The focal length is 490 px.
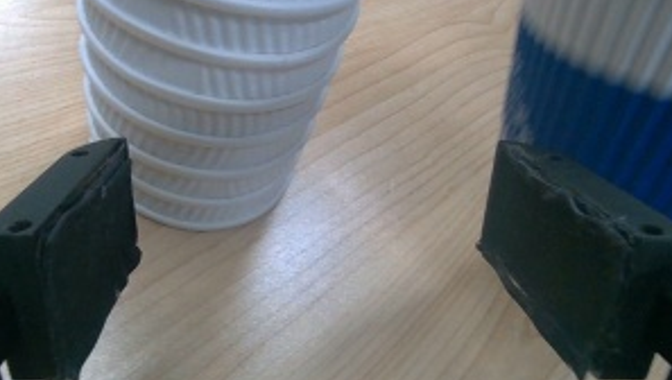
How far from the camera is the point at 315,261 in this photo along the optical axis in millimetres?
174

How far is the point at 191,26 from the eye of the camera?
0.335 ft

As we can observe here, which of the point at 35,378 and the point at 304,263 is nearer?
the point at 35,378

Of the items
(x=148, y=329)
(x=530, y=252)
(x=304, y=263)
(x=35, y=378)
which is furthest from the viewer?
(x=304, y=263)

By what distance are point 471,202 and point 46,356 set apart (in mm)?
179

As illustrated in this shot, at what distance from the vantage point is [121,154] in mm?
91

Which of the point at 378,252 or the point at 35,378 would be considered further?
the point at 378,252

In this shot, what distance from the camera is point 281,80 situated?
121 mm

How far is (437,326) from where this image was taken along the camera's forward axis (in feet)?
0.571

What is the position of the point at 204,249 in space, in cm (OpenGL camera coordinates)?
(-4.4, -2.0, -16.2)

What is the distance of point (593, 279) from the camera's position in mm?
82

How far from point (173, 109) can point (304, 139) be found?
0.175 ft

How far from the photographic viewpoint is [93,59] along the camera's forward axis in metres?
0.126

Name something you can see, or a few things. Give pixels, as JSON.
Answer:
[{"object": "single ribbed paper cup", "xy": [639, 53]}]

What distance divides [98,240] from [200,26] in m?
0.050

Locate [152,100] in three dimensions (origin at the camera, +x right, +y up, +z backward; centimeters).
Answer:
(-4.7, 2.3, -12.1)

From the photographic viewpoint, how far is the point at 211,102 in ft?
0.389
